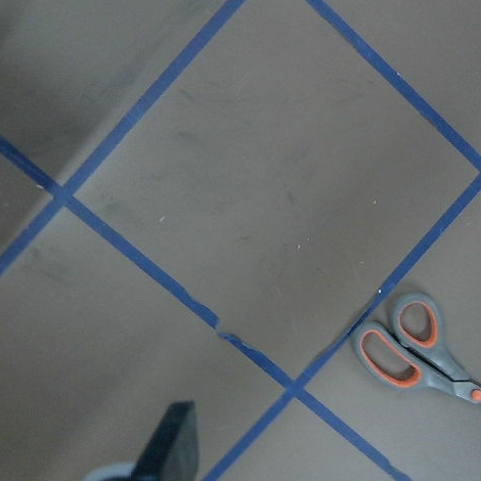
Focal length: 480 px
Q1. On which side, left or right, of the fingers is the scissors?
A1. Right

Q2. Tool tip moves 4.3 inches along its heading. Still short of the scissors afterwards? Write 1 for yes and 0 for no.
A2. 1

